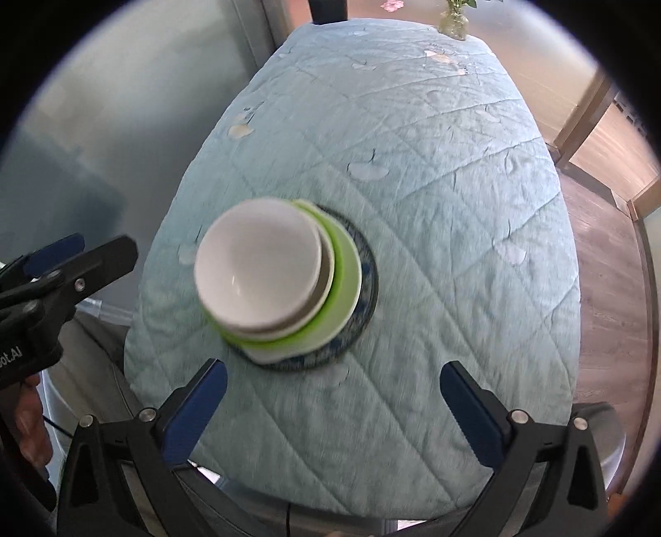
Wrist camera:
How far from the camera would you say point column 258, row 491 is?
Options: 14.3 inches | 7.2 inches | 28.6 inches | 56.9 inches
7.2 inches
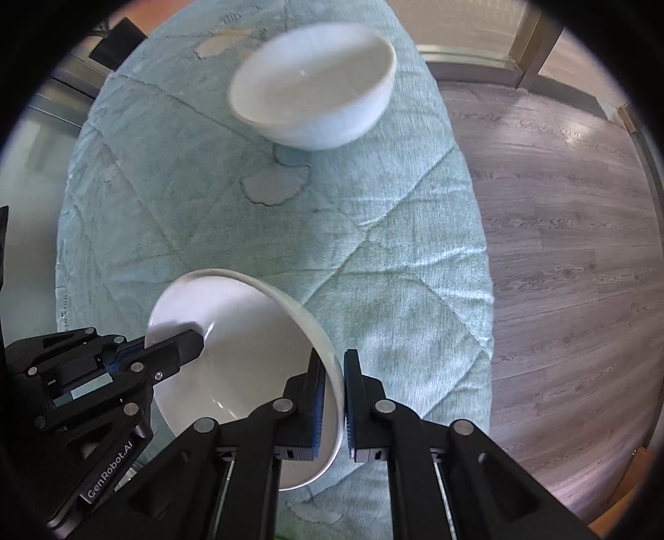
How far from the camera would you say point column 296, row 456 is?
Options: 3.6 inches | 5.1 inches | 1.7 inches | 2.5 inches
2.5 inches
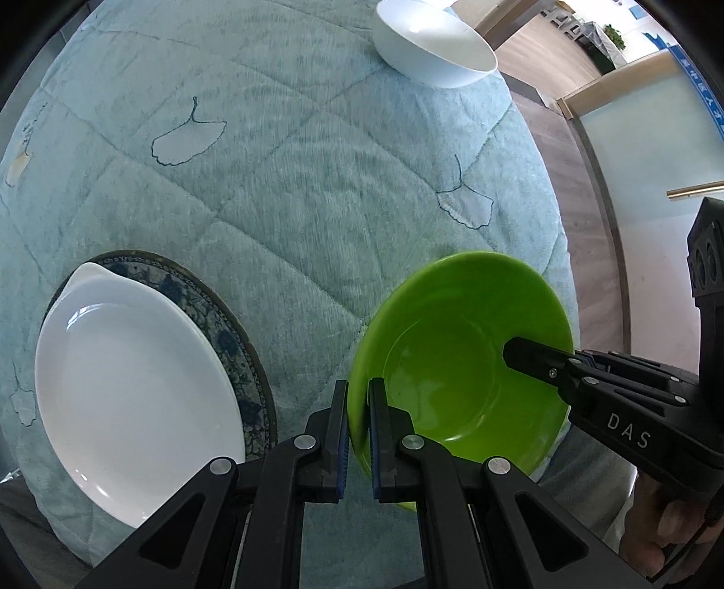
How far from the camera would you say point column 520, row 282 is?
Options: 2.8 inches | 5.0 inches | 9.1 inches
5.0 inches
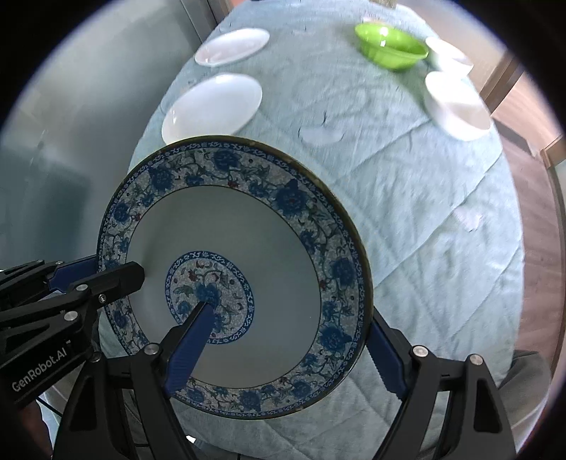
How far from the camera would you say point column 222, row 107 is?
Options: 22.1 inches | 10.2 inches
10.2 inches
